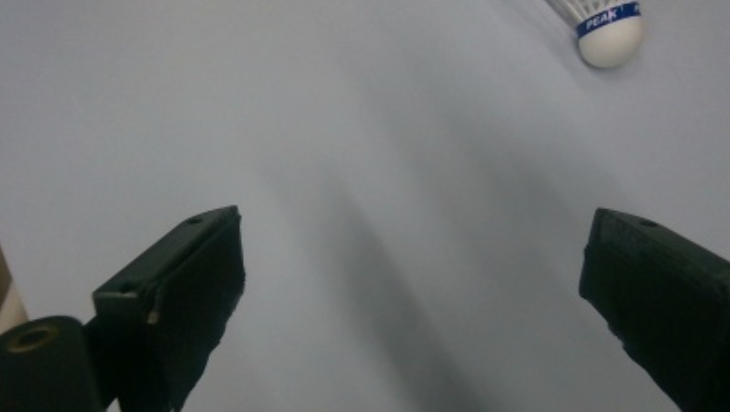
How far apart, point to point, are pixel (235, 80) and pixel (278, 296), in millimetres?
109
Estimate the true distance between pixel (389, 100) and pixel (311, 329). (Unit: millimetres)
112
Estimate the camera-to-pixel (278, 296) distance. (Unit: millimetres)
173
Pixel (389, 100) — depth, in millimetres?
191
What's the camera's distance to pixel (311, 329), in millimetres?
169
